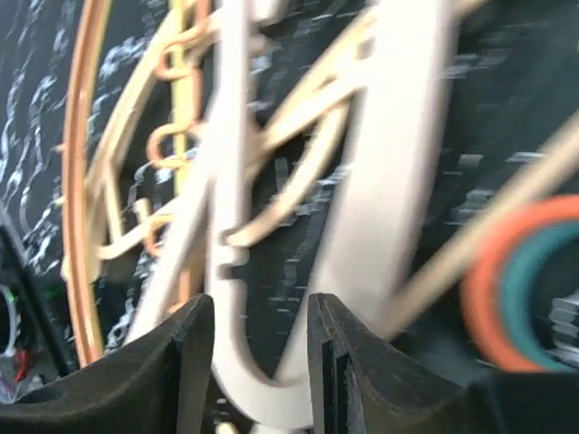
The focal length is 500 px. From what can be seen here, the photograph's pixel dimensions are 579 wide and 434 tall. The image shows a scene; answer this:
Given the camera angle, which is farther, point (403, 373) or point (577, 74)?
point (577, 74)

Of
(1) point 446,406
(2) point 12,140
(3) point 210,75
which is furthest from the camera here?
(2) point 12,140

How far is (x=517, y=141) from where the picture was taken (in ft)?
0.586

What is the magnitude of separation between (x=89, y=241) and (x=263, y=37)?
0.570 feet

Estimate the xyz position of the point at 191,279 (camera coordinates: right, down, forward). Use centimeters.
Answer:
(-5.0, 3.2, 25.2)

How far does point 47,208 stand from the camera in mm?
426

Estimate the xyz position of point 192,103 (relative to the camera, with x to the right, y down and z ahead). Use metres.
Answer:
(-0.051, -0.059, 0.265)

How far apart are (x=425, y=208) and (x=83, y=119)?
9.08 inches

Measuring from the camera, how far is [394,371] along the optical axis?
8.4 centimetres

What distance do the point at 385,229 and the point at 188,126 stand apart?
0.428 ft

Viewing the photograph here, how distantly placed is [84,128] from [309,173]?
0.173 metres

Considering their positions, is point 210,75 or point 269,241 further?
point 210,75

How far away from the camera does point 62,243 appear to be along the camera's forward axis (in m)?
0.406

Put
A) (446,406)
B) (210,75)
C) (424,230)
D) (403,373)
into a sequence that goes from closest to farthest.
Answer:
(446,406), (403,373), (424,230), (210,75)

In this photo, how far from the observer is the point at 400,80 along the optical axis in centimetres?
17.3

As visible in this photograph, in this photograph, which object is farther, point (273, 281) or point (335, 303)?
point (273, 281)

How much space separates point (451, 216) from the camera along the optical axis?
193mm

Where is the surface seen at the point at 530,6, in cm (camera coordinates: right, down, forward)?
(8.4, -7.3, 17.8)

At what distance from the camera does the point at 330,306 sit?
12.5cm

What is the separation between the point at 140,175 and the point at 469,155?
220 millimetres

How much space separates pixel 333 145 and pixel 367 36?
1.85 inches

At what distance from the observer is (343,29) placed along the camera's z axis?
0.230 metres

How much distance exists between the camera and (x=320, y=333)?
0.394 ft
